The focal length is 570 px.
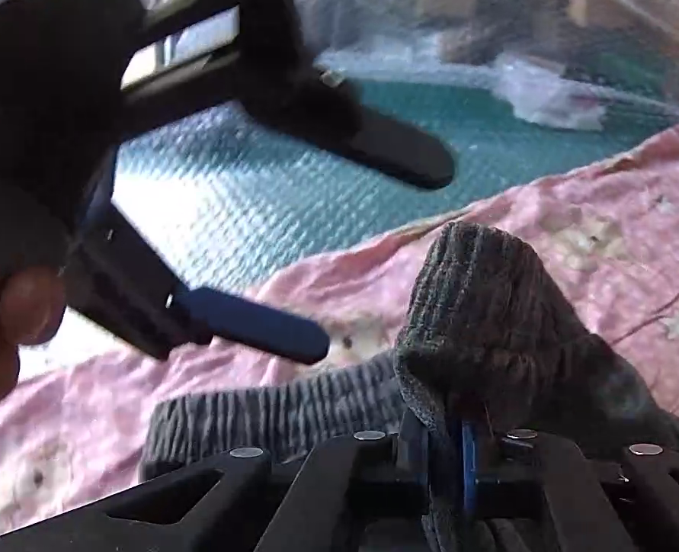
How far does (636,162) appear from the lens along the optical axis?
44.5 cm

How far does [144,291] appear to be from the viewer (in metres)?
0.18

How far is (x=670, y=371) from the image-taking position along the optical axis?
28.1cm

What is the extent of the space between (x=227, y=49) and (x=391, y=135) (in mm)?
45

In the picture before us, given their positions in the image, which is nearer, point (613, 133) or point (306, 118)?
point (306, 118)

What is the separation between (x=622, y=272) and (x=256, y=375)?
246 mm

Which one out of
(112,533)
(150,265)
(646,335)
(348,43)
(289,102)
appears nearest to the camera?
(112,533)

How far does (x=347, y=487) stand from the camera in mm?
79

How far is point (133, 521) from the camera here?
0.226 ft

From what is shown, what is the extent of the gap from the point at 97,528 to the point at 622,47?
56.0cm

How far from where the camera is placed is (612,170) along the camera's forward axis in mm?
439

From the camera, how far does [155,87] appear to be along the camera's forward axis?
0.427ft

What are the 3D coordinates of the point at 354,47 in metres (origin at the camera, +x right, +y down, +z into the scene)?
(0.009, -0.259, 0.608)

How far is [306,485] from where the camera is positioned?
0.08 m

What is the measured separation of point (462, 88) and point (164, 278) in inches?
18.05

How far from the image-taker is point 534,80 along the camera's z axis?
522 millimetres

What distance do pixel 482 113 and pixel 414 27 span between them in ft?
0.45

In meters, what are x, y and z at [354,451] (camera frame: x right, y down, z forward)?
(0.002, 0.029, 0.091)

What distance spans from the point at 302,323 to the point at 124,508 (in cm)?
13.4

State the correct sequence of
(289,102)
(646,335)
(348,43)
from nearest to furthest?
1. (289,102)
2. (646,335)
3. (348,43)

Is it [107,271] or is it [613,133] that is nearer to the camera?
[107,271]

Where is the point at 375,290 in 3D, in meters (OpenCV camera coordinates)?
(0.022, 0.009, 0.345)

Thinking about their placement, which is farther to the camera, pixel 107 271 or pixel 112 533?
pixel 107 271
